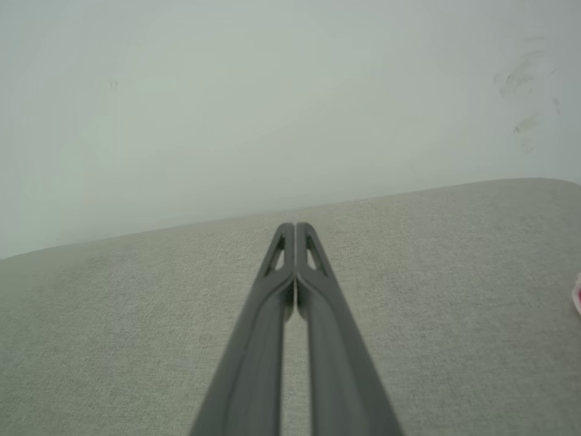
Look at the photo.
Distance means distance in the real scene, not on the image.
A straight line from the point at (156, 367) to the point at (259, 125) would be 44.8 cm long.
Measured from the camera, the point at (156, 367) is 24.6 cm away.
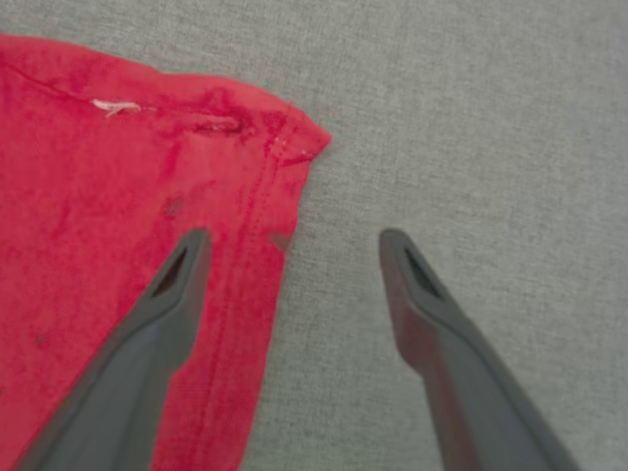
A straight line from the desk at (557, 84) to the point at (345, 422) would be 17.8 cm long.
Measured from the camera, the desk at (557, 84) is 20.1 cm away.
